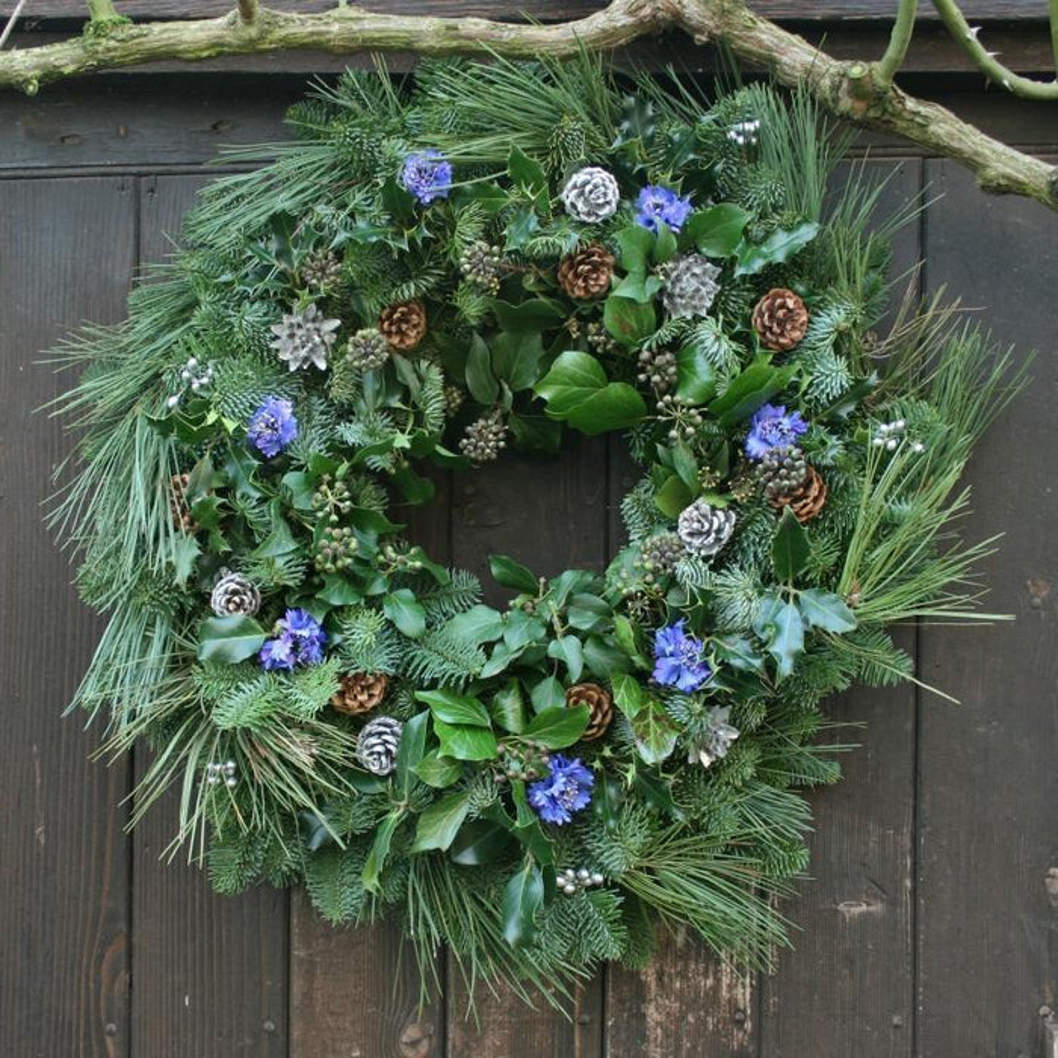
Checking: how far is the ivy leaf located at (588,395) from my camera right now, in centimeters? 98.4 centimeters
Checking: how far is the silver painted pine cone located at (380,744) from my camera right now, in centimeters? 97.9 centimeters
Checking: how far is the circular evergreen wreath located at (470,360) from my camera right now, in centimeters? 101.3 centimeters
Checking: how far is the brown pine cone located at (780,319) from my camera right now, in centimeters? 97.5 centimeters
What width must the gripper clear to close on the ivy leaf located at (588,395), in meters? 0.059 meters
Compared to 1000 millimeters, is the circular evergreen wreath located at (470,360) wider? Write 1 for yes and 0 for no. 0
